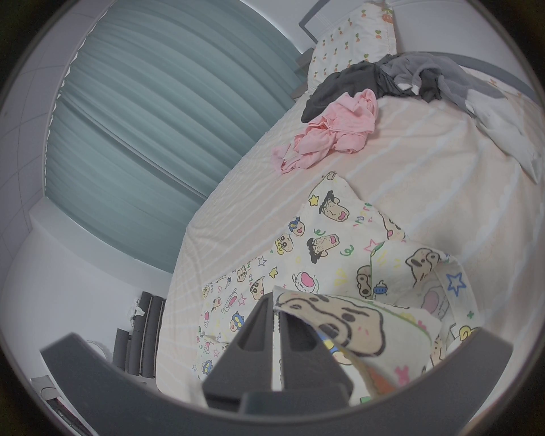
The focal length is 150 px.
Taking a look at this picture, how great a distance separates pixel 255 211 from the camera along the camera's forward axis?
49.9 centimetres

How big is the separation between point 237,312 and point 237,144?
1357mm

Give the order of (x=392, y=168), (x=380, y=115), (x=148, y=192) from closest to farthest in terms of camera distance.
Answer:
1. (x=392, y=168)
2. (x=380, y=115)
3. (x=148, y=192)

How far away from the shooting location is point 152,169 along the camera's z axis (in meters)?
1.175

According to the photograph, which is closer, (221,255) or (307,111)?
(307,111)

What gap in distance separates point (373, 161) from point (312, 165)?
0.171 metres

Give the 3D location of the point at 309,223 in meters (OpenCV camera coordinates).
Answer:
(0.068, 0.010, 0.262)

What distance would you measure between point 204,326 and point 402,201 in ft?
1.841

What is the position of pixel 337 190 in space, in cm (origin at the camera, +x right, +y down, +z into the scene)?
(10.2, -4.3, 21.5)

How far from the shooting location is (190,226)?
1279 millimetres

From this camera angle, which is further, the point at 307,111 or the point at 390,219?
the point at 307,111

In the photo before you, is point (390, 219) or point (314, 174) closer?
point (390, 219)

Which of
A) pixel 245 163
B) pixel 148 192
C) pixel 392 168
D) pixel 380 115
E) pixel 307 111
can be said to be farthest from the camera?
pixel 148 192

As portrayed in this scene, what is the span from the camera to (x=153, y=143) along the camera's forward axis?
104.7 centimetres

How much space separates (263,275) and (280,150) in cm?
50.5

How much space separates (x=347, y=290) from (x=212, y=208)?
37.57 inches

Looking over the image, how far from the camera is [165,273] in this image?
2014 mm

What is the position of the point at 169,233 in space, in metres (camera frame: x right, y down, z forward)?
(-1.318, 0.192, 1.645)

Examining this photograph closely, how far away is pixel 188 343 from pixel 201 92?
64.40 inches

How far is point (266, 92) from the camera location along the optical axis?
1045 millimetres

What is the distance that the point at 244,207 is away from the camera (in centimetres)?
57.7

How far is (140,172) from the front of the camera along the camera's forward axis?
1.145 meters

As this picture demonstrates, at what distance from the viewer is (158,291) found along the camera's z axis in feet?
5.753
